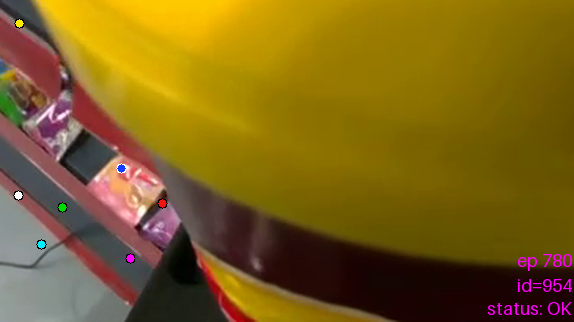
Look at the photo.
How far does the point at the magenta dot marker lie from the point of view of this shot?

1.174 m

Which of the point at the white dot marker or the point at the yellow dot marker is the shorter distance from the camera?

The point at the yellow dot marker

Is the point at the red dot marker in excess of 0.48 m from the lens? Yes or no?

Yes

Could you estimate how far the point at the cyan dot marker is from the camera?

1.296 m

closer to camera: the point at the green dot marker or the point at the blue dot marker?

The point at the blue dot marker

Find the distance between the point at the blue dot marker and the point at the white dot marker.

0.638 m

